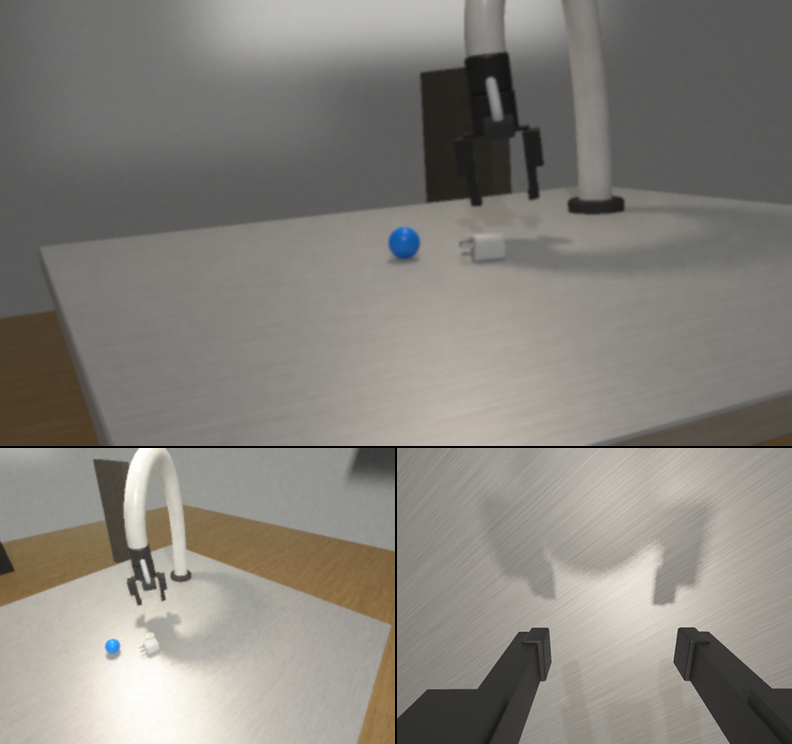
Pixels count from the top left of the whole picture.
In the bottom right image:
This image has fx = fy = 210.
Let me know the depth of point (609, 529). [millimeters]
About 133 millimeters.
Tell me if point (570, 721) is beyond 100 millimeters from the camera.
yep
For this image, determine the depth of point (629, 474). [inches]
Roughly 4.8 inches.
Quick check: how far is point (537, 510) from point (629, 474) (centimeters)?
6.0 centimeters or so.
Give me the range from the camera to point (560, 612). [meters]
0.158 meters.
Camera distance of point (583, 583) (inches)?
I'd say 5.8 inches.
